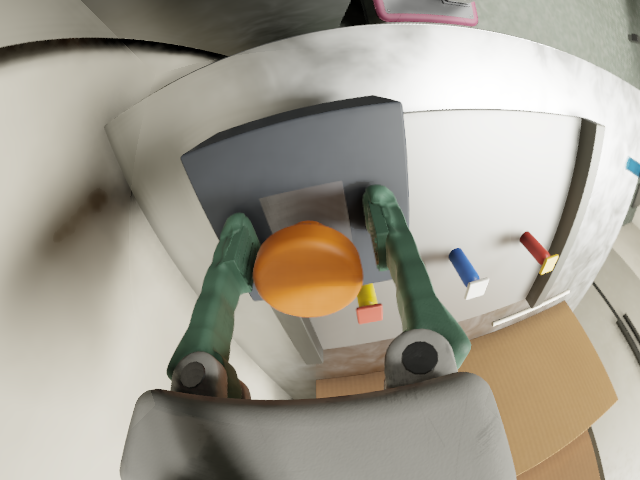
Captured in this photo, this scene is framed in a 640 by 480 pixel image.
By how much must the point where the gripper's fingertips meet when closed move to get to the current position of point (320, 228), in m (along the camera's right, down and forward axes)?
(0.006, 0.005, -0.040)

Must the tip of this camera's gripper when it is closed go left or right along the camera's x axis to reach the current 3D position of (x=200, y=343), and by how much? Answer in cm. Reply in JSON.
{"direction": "left", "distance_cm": 3.4}

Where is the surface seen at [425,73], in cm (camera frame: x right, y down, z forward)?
(8.9, -14.0, 15.8)

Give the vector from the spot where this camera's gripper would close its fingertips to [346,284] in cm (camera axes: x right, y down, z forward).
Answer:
(1.7, 2.8, -3.5)

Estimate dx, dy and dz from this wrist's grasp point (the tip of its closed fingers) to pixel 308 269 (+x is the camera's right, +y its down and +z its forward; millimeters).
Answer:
(2, 21, -40)

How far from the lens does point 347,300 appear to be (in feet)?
0.350

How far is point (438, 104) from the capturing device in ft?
0.571

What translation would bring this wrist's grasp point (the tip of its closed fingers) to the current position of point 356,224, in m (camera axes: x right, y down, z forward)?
(0.028, 0.001, 0.006)

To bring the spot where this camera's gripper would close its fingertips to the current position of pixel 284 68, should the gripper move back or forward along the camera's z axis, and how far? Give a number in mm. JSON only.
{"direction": "forward", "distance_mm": 23}

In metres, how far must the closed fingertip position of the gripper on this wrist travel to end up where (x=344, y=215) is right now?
0.021

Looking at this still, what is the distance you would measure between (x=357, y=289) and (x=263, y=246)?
4.4 cm

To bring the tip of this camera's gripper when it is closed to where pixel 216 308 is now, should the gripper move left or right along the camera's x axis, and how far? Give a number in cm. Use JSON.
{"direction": "left", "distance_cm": 3.4}

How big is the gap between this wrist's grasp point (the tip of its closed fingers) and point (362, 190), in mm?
35

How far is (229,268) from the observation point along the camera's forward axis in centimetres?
10.5

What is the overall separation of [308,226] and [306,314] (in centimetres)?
4.4

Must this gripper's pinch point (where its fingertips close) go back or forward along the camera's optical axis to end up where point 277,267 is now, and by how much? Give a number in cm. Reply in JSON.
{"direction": "back", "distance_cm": 4.1}

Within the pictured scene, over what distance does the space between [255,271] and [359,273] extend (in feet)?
0.140

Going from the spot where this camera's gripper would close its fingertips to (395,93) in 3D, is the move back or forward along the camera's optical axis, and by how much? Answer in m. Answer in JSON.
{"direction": "forward", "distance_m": 0.036}

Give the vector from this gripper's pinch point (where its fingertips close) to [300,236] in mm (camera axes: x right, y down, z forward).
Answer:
(-1, 8, -45)

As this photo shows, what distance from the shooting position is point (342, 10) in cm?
26.6
